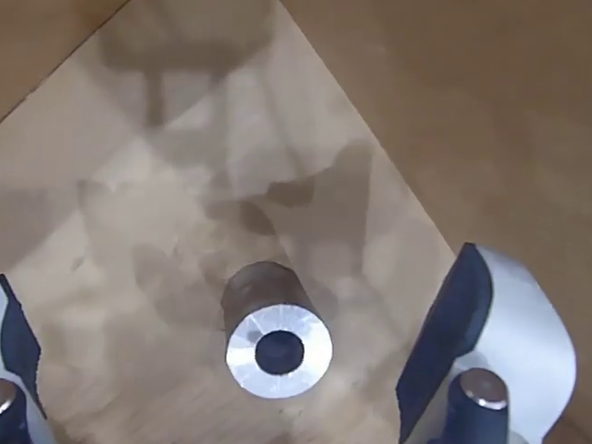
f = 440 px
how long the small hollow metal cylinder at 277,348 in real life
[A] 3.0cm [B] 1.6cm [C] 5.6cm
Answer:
C
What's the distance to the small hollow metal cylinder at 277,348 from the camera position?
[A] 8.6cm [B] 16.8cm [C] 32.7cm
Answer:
B
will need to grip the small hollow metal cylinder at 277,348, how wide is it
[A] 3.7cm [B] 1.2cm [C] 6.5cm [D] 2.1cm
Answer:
A
